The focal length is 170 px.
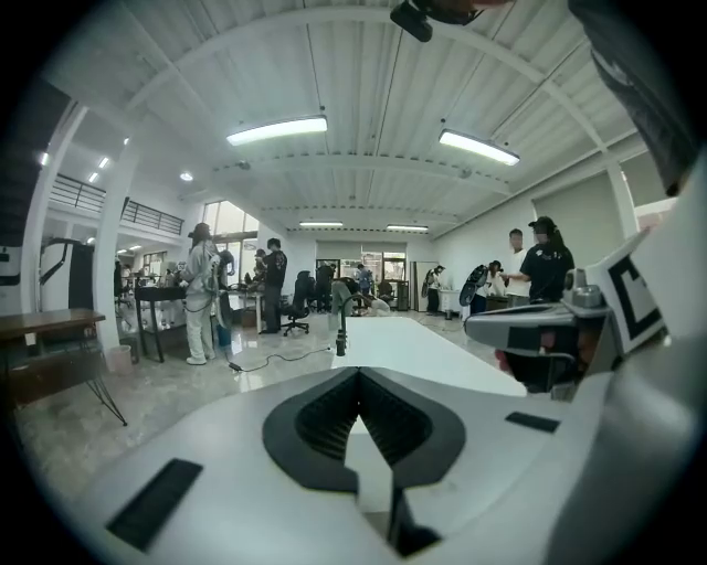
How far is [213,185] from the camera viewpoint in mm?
2341

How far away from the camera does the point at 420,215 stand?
4340 mm

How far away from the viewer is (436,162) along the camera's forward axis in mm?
2271

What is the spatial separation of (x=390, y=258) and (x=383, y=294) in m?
1.19

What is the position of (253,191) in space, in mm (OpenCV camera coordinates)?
(-2304, -2068, 3120)

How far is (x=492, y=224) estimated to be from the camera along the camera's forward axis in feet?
10.77

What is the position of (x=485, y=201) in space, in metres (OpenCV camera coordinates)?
(3.067, -1.958, 3.154)

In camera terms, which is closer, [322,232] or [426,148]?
[426,148]

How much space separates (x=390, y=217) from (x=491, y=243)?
2.68 m

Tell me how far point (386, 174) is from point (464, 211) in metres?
2.69

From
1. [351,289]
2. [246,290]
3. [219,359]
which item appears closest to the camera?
[219,359]

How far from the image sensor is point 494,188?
2.35m

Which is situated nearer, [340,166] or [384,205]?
[340,166]

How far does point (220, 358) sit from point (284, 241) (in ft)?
14.51

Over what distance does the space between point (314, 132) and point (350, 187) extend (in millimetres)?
1525

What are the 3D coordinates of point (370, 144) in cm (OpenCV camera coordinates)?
(20.6, -203.4, 200.9)

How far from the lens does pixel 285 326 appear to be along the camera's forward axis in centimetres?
318.1

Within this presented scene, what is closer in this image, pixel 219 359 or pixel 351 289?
pixel 219 359

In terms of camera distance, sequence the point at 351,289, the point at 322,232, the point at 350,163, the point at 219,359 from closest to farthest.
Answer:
the point at 219,359, the point at 350,163, the point at 351,289, the point at 322,232

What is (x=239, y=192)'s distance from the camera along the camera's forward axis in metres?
3.02

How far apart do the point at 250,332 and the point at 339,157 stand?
3.49 meters

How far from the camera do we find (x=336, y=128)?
1.71 metres

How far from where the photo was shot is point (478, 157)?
1911 mm
